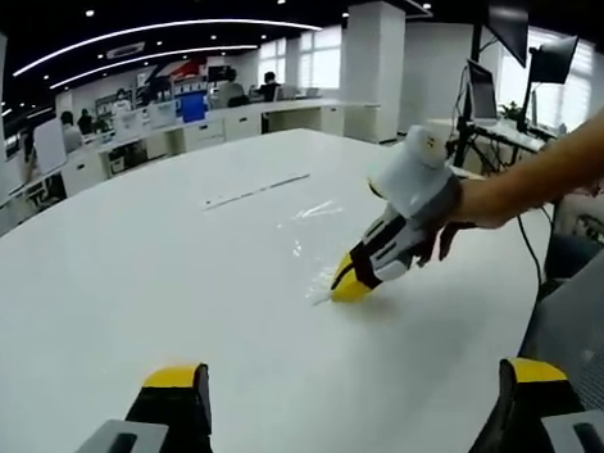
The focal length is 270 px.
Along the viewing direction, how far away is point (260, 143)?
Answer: about 111.3 centimetres
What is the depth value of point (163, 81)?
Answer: about 459.3 centimetres
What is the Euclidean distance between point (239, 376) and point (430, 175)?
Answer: about 25.5 centimetres
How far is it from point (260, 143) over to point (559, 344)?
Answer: about 115.0 centimetres
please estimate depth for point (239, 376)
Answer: about 22.9 centimetres
